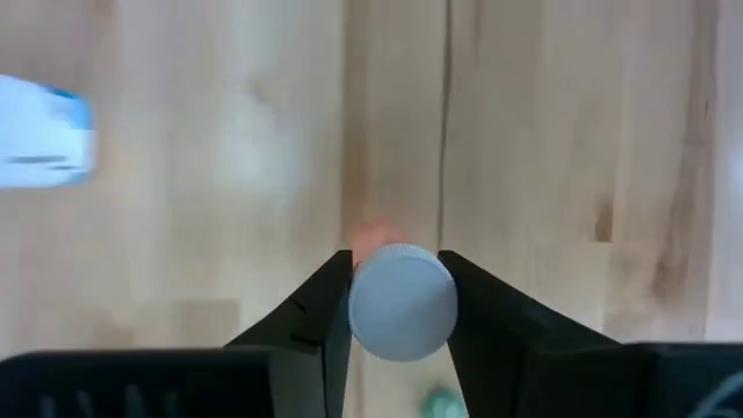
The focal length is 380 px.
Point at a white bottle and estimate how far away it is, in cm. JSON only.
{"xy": [48, 135], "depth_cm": 12.6}
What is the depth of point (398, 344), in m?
0.087
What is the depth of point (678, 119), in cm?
18.1
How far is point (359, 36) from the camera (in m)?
0.160
